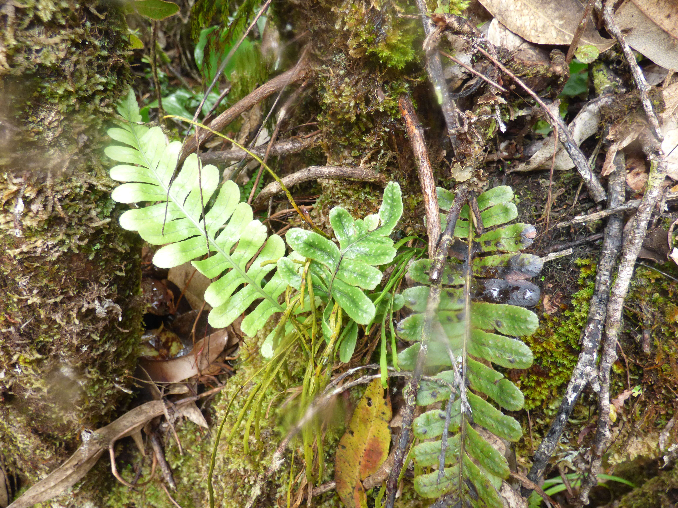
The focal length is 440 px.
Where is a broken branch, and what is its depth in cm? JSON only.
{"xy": [422, 170], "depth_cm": 25.0}
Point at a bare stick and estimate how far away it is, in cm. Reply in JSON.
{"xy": [591, 323], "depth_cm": 24.7}
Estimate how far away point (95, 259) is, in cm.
27.2
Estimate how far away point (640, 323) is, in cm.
25.2
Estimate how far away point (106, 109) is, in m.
0.255
